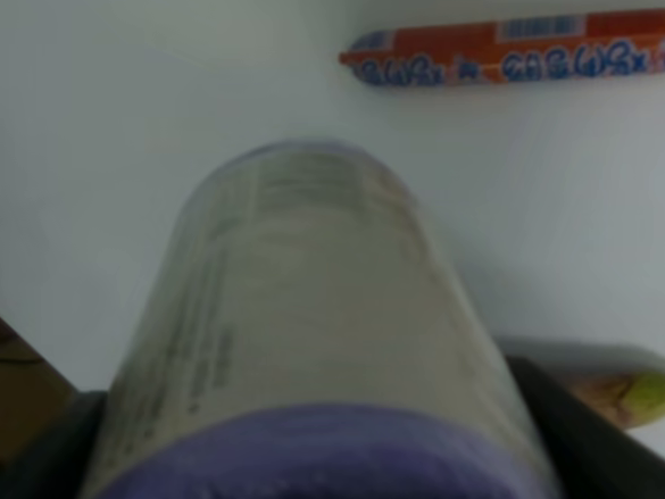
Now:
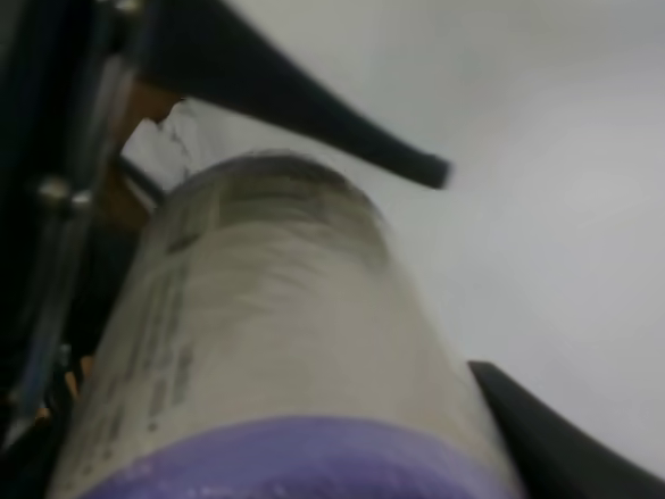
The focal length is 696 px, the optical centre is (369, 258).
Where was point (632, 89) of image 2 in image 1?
[166, 4]
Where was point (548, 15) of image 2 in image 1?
out of view
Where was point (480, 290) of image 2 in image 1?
[106, 235]
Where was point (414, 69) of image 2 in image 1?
out of view
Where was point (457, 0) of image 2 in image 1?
out of view
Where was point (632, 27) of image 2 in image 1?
out of view
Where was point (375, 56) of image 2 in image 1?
out of view
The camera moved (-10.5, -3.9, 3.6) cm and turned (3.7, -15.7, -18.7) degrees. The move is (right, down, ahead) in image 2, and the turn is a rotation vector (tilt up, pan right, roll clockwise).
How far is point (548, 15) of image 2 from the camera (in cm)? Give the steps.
Match in image 1: out of view, so can't triangulate
Depth ≈ 44.5 cm
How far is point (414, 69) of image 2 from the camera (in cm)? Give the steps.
Match in image 1: out of view, so can't triangulate
Depth ≈ 50.7 cm
